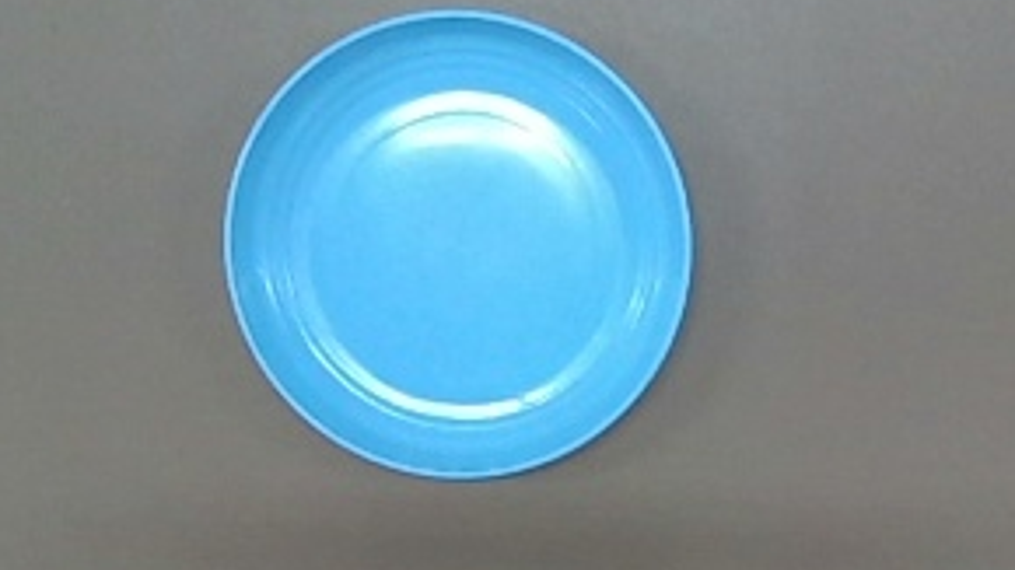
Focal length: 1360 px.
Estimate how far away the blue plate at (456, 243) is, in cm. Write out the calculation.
Real span ≈ 19.9 cm
Edges: (292, 78), (626, 412)
Apparent span = sqrt((626 - 292)^2 + (412 - 78)^2) = 472 px
Depth = focal length * real span / apparent span = 1360 * 19.9 / 472 = 57.3 cm
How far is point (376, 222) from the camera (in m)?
0.59
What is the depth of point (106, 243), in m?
0.60
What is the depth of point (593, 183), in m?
0.59
